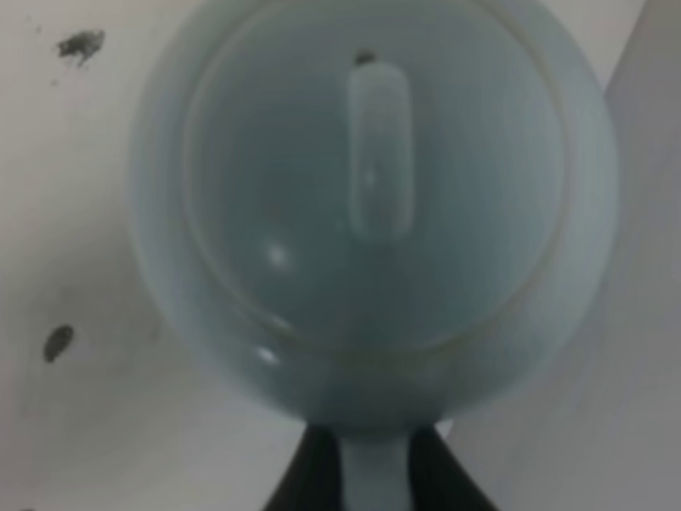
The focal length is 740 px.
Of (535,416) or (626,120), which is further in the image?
(535,416)

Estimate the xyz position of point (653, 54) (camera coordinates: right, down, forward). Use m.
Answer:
(0.120, -0.077, 0.289)

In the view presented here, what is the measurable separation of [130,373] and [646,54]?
221 millimetres

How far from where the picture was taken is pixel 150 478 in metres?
0.27

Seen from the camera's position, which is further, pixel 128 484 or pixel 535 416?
pixel 535 416

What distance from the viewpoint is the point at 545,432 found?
0.36 metres

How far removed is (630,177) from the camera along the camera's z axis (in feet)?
1.04

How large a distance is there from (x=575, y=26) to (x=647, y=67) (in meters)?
0.05

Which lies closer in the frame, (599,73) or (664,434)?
(599,73)

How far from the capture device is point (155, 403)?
9.75 inches

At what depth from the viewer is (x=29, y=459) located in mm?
231

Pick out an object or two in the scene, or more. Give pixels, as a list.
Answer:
- teapot [372, 203]

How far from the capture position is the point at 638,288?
324mm

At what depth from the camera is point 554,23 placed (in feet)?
0.78

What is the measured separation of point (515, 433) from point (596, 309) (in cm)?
8.0

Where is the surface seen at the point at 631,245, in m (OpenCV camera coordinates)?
(0.126, -0.004, 0.324)

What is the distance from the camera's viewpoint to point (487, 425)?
1.261 feet

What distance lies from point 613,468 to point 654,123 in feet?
0.51
